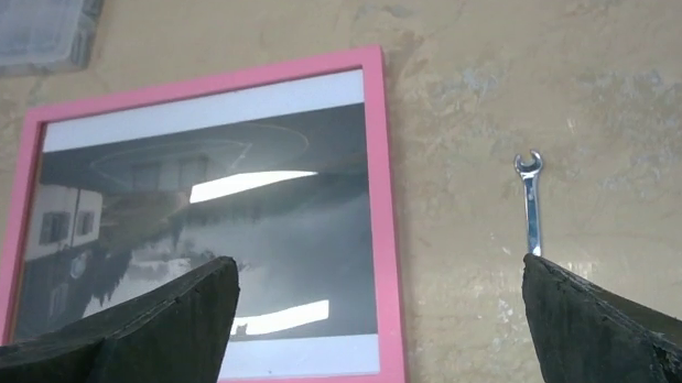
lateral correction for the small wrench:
Right.
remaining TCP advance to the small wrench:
23 centimetres.
